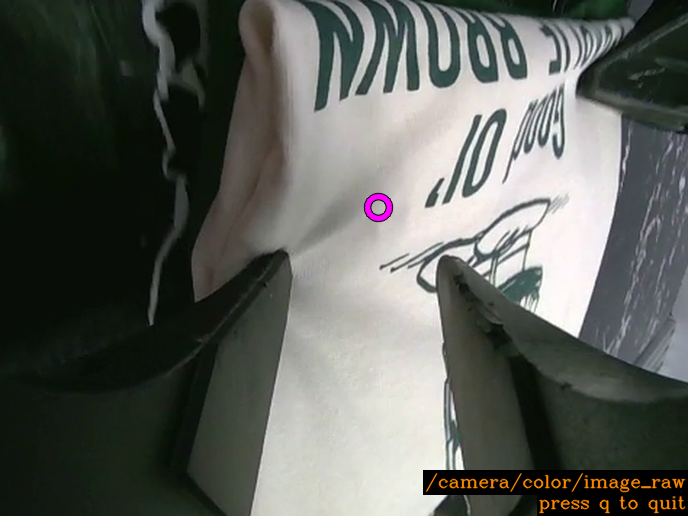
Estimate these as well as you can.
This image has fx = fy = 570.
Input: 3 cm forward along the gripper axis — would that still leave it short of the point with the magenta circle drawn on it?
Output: no
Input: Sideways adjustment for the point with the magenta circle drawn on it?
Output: right 0.5 cm
